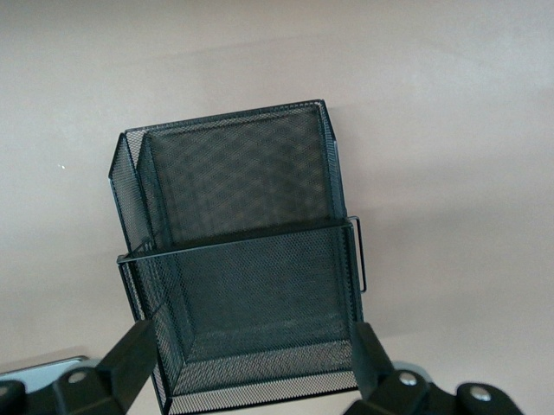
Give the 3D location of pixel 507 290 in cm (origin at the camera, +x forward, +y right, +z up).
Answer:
(52.7, 36.3, -12.9)

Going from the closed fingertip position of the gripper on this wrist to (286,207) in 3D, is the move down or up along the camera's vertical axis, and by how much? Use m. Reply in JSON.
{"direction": "up", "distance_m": 0.062}

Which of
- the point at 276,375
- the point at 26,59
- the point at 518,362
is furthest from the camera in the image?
the point at 518,362

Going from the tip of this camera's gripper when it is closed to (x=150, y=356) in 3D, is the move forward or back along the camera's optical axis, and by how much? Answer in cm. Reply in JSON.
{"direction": "back", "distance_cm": 2.1}

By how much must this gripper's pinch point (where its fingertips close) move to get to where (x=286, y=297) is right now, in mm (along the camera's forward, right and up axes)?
(355, 21, -78)

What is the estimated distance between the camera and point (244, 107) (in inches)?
18.20

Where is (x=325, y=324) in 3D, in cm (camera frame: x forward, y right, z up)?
(52.0, 7.1, -18.0)

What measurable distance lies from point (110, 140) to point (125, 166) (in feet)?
0.367

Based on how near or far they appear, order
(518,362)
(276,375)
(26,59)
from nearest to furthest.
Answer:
(276,375) < (26,59) < (518,362)

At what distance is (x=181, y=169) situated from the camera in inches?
18.72

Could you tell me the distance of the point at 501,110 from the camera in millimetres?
469

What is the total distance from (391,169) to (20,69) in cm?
52.8

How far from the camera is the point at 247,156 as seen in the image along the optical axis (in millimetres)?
474

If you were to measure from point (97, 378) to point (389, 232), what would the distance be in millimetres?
456

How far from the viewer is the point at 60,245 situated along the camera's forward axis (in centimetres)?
49.7

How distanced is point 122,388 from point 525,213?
0.579m

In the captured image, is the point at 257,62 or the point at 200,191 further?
the point at 200,191

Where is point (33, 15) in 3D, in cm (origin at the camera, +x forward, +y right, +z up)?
(43.3, -32.0, 25.2)

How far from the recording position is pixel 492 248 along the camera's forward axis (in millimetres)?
512

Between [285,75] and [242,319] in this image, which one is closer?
[285,75]

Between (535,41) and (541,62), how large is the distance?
0.029 m

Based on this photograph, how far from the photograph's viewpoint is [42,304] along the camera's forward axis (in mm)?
516

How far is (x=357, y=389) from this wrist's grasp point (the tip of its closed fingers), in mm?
277

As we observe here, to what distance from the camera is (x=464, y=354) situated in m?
0.550

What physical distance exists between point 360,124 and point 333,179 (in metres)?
0.130

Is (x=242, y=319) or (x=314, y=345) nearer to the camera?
(x=314, y=345)

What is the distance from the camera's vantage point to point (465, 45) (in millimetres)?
451
